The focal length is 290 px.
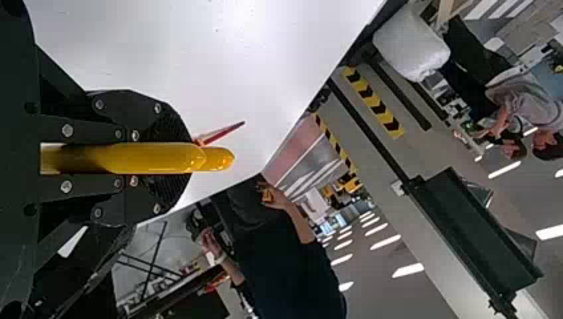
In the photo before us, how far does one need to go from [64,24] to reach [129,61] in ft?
0.238

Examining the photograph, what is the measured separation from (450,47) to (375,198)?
1.666 metres

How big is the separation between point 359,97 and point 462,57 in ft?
3.654

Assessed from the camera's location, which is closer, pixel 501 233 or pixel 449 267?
pixel 501 233

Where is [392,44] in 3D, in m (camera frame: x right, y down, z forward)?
(0.870, -0.894, 2.251)

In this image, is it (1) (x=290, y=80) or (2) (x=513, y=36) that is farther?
(2) (x=513, y=36)

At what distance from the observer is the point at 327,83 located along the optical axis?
192.6 centimetres

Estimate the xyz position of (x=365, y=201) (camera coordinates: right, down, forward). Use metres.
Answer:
(3.128, 1.607, 10.703)

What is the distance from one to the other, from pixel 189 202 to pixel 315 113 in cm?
239.7

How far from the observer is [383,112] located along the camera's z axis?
8.478ft

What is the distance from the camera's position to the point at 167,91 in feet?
1.278

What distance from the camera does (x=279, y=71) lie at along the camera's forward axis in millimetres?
509

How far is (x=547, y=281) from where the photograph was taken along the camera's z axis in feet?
7.442

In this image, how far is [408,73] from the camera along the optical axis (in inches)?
89.93

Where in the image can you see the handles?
[156, 158]

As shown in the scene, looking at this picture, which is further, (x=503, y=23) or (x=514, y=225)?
(x=503, y=23)

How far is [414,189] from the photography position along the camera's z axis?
1692mm

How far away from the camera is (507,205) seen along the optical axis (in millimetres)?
2488
